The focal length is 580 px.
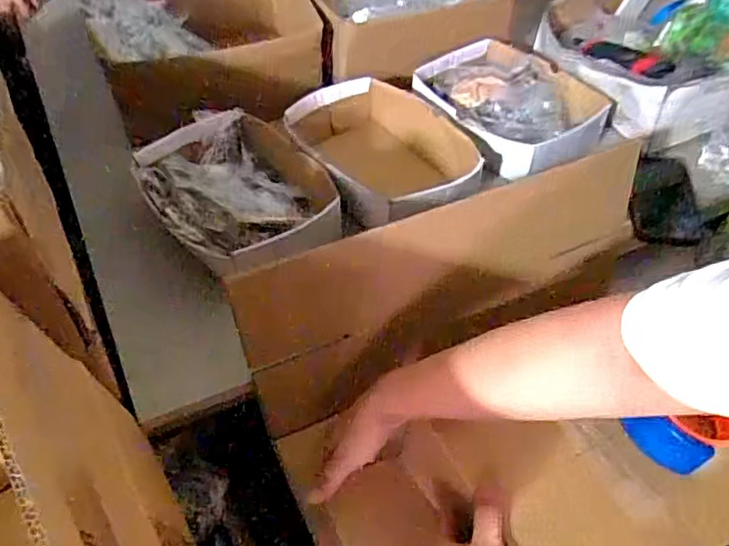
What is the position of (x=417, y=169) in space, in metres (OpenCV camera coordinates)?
(0.073, -0.141, 0.851)

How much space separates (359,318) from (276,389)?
0.121m

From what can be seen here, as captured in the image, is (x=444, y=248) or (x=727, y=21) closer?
(x=444, y=248)

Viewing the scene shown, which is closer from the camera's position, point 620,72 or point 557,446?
point 557,446

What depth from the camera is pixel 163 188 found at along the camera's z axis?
73.8 cm

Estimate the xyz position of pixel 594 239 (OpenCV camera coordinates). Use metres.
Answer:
(0.269, -0.035, 0.704)

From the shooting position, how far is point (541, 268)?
0.694 meters

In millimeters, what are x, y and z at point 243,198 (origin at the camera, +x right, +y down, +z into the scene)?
(-154, -90, 744)

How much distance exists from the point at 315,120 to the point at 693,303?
60.0 cm

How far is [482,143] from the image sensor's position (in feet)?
2.663

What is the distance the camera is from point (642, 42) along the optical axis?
2.878 feet

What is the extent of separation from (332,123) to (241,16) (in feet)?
1.483

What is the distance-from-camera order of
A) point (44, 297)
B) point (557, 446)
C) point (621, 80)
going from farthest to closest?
point (621, 80) → point (557, 446) → point (44, 297)

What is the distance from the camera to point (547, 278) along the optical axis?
27.53 inches

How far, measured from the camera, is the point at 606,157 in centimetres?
68.4

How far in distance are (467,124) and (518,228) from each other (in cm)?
21.3

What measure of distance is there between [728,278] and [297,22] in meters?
1.012

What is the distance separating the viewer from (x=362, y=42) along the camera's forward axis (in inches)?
37.22

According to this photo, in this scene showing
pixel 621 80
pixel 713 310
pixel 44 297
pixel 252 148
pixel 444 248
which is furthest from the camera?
pixel 621 80

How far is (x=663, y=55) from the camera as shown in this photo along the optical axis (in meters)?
0.857

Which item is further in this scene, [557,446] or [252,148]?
[252,148]

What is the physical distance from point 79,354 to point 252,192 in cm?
31.5

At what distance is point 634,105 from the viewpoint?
840mm
